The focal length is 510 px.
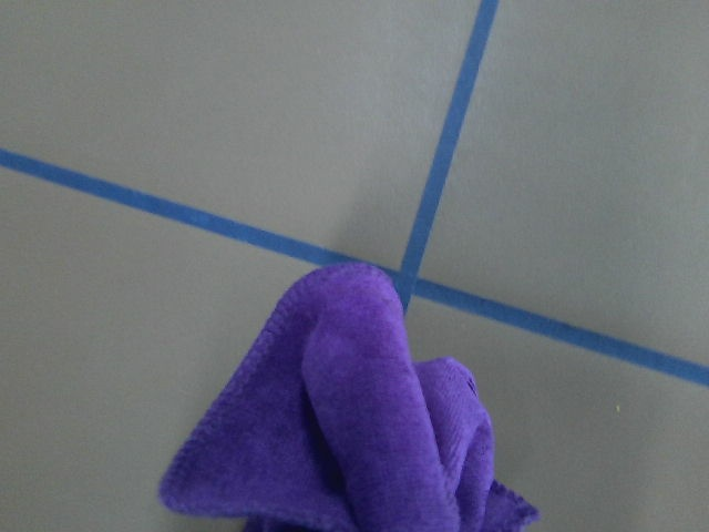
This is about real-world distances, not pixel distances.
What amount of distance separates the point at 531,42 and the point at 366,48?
3.79 inches

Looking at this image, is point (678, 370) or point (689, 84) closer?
point (678, 370)

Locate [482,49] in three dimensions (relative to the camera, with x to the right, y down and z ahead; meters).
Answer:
(0.074, -0.126, 0.299)

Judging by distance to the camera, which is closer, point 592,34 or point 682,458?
point 682,458

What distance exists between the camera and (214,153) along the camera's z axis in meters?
0.297

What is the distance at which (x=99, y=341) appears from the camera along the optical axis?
28.3cm

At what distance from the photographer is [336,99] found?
29.9 centimetres

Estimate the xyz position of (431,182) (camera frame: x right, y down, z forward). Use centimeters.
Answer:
(4.3, -4.6, 28.9)

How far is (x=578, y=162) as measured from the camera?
28.7cm

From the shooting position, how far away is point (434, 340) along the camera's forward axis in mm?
275

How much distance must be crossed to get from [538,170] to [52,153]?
0.282 meters

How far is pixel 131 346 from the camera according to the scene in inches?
11.09

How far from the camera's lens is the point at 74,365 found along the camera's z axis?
28.1 cm

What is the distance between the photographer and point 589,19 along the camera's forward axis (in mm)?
299

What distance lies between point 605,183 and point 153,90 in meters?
0.266

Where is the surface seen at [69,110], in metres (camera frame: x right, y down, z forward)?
(-0.171, -0.092, 0.305)

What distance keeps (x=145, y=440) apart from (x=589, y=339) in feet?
0.797

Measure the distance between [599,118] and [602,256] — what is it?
0.262 feet

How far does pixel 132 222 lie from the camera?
293 mm

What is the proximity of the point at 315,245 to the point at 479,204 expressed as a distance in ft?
0.309
